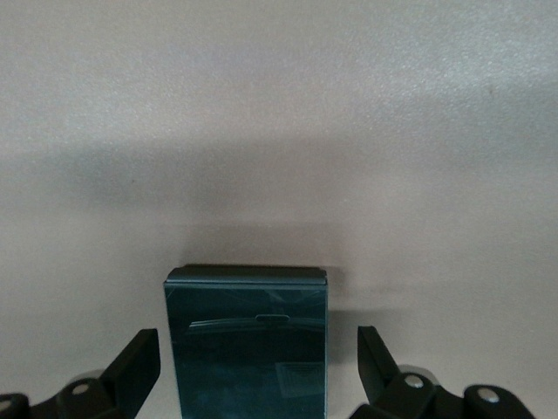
Which of the spot at pixel (427,353) and the spot at pixel (476,139) is at the front, depth-wise? spot at pixel (476,139)
the phone located at (247,340) further than 34 cm from cam
Answer yes or no. No
What's the depth to the spot at pixel (538,165) in cm? Roughly is fine. 13
Can you tell how far the spot at pixel (356,249) is from the camera in cm? Roughly is fine. 15
what depth is the spot at pixel (336,342) at
(Unit: cm) Roughly is fine. 16
Could you figure out which of the spot at pixel (78,365) and the spot at pixel (302,327) is farther away? spot at pixel (78,365)
how far away is the spot at pixel (427,353) from the spot at pixel (302,327)
(Unit: cm) Roughly is fine. 7
